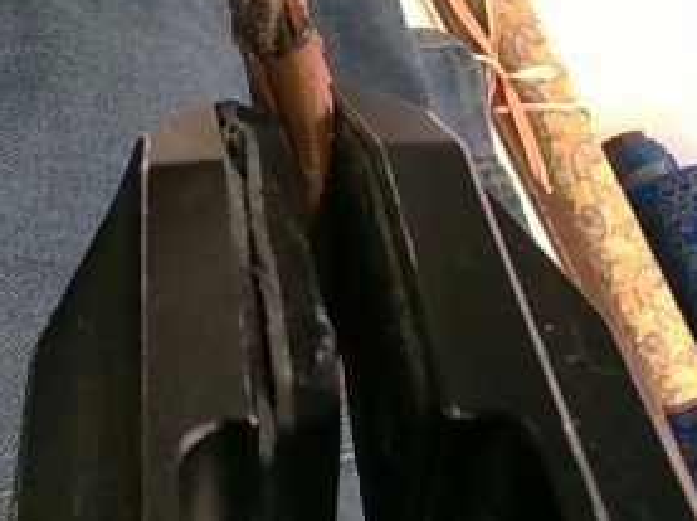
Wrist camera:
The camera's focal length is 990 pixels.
pixel (688, 403) camera depth (inches):
21.2
pixel (179, 179) depth estimate (inches):
2.8
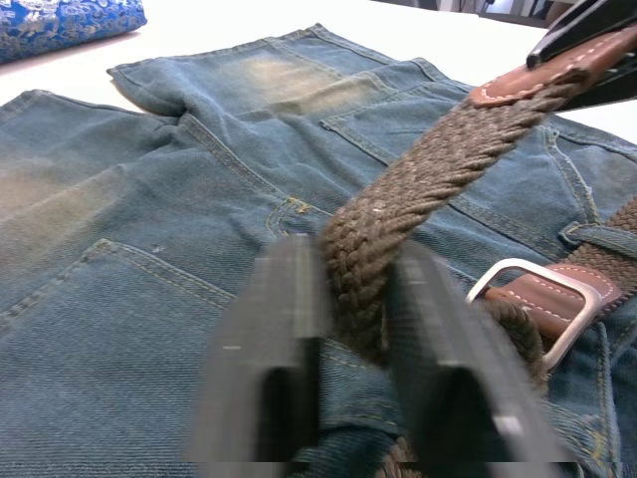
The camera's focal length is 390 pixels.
pixel (423, 64) camera depth (inches):
16.3
pixel (378, 419) depth estimate (inches):
5.3
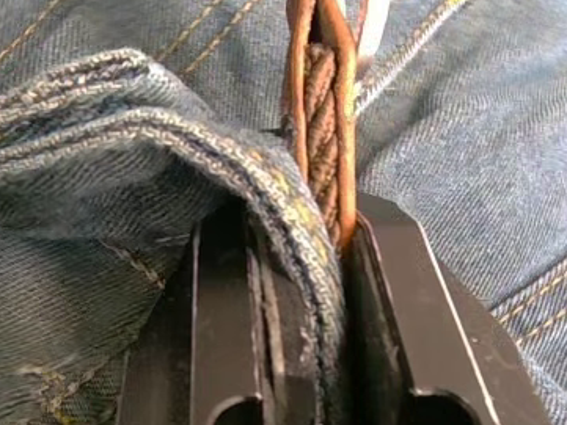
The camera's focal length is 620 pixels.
pixel (101, 250) camera depth (inches):
4.0
pixel (171, 107) depth estimate (inches):
2.8
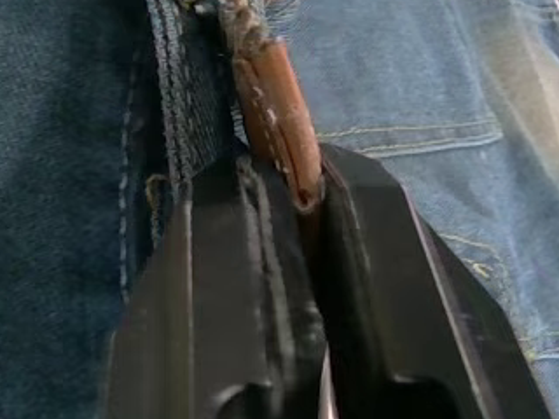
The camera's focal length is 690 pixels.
pixel (545, 358) camera depth (inches):
9.7
pixel (41, 208) depth estimate (inches):
4.3
